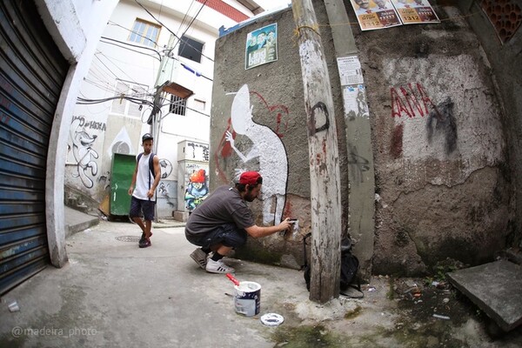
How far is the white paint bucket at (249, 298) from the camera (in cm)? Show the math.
Endpoints: (247, 281), (247, 316)
True size ≈ 27.5 cm
Size in the image = 316 - 281 = 35 px
Focal length ≈ 270 px
Distance = focal length · true size / size in the image = 270 · 27.5 / 35 = 212.1 cm
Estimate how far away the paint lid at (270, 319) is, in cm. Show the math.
Endpoints: (259, 319), (284, 319)
True size ≈ 18.2 cm
Size in the image = 284 - 259 = 25 px
Distance = focal length · true size / size in the image = 270 · 18.2 / 25 = 196.6 cm
